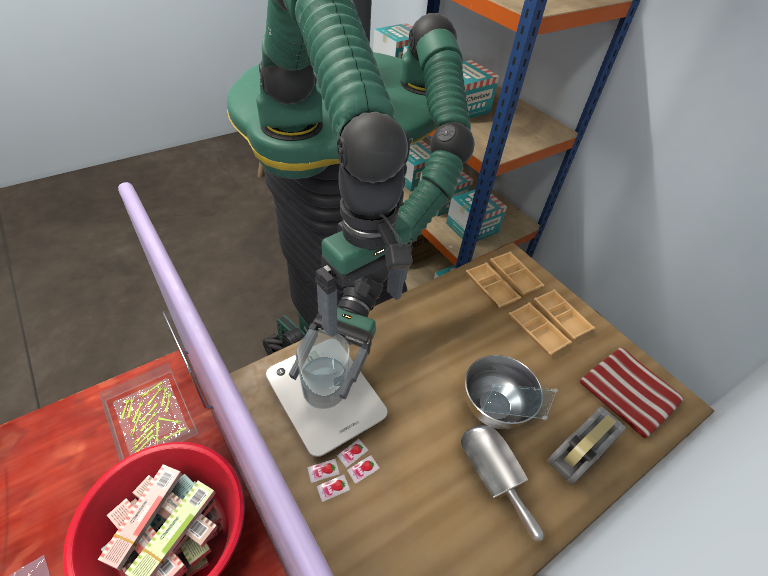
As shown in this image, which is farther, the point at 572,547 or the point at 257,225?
the point at 257,225

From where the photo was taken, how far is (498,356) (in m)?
0.94

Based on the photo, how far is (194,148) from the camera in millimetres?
3098

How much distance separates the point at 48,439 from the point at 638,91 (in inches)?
72.04

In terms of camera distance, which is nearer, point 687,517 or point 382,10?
point 687,517

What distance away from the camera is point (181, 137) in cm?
308.4

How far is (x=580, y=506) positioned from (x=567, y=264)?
1270mm

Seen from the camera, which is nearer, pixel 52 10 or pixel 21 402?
pixel 21 402

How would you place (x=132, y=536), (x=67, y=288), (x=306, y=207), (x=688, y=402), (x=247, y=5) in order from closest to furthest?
(x=132, y=536) < (x=688, y=402) < (x=306, y=207) < (x=67, y=288) < (x=247, y=5)

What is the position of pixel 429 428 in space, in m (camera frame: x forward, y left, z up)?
(0.907, -0.089, -0.274)

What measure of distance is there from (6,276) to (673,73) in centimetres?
285.7

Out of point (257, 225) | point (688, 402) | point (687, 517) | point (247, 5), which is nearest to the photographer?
point (687, 517)

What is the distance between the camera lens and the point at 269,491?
0.52 meters

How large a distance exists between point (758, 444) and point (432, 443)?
667 mm

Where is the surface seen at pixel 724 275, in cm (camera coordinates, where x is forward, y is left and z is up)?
(142.3, -104.3, 3.8)

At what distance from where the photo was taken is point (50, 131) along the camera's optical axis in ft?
8.66

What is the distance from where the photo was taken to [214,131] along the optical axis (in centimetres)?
318.6

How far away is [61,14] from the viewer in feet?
7.67

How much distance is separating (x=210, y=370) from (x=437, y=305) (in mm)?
626

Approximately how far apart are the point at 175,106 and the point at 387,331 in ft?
8.57

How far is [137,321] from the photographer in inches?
83.40

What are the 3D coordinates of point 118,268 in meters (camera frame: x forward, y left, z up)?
(2.328, 1.330, 0.098)

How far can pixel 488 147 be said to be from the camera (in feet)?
4.67
